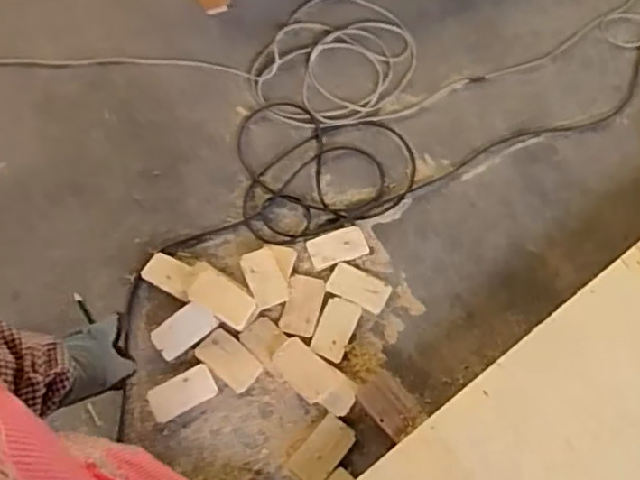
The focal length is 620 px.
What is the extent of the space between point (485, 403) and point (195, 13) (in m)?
1.300

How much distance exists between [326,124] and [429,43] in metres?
0.369

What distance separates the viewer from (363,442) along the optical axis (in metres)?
1.267

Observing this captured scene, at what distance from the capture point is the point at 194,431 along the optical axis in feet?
4.254

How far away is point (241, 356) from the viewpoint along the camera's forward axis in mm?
1354

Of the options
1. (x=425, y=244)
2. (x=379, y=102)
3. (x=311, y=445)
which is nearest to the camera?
(x=311, y=445)

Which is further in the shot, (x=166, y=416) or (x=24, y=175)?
(x=24, y=175)

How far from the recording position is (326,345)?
1.352m

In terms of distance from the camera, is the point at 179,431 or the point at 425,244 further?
the point at 425,244

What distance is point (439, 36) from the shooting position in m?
1.720

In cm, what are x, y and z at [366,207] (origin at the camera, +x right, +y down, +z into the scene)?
(11.2, -7.7, 150.5)

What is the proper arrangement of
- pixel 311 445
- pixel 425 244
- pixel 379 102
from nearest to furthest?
pixel 311 445 < pixel 425 244 < pixel 379 102

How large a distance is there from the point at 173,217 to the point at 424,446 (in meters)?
0.796

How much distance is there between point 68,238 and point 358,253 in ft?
2.230

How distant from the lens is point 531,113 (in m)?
1.636

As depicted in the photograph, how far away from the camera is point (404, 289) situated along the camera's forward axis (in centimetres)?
140.1

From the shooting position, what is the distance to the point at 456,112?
5.397ft

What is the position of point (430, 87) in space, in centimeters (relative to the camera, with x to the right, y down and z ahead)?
(29.1, -40.0, 166.3)

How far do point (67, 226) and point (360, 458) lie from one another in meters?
0.874

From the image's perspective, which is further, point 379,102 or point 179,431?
point 379,102

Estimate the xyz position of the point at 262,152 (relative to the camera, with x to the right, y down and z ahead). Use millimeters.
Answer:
(-141, -215, 1580)

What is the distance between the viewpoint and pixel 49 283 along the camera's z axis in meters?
1.432

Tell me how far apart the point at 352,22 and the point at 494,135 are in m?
0.497
